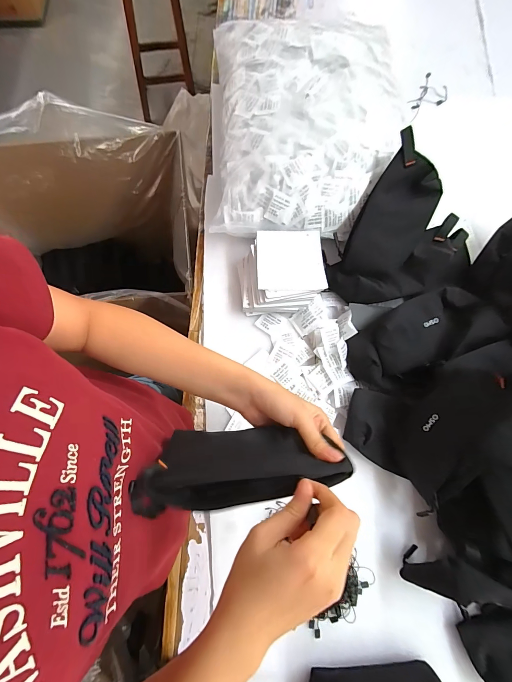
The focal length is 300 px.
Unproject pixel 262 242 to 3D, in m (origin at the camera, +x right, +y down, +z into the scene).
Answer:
(0.004, -0.148, 0.502)

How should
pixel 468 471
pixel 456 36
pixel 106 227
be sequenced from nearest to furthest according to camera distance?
pixel 468 471 → pixel 456 36 → pixel 106 227

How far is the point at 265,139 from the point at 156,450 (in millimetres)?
504

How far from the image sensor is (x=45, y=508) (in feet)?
0.553

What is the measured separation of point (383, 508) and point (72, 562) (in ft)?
1.371

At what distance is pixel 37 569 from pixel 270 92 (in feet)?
2.255

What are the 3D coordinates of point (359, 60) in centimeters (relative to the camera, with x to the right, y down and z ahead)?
(16.9, -47.2, 59.9)

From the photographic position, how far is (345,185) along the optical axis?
526 mm

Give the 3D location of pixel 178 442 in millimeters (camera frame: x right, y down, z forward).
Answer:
(-88, 114, 314)

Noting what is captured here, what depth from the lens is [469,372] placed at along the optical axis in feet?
1.348

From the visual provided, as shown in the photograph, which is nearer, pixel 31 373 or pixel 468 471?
pixel 31 373

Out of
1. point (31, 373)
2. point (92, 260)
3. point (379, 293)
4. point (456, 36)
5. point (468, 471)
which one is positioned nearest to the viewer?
point (31, 373)

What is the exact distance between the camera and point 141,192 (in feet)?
3.013

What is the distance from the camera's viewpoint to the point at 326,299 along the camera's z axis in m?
0.551

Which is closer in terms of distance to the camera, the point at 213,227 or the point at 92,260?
the point at 213,227

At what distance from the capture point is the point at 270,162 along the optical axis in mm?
518

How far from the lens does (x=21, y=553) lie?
0.154 metres

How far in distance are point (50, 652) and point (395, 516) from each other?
0.436 metres

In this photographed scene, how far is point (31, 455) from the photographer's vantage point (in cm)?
16.8

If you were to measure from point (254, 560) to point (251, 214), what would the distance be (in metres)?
0.480

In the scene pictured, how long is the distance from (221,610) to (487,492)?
0.366m

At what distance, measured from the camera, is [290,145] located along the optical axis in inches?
20.70

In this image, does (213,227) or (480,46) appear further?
(480,46)
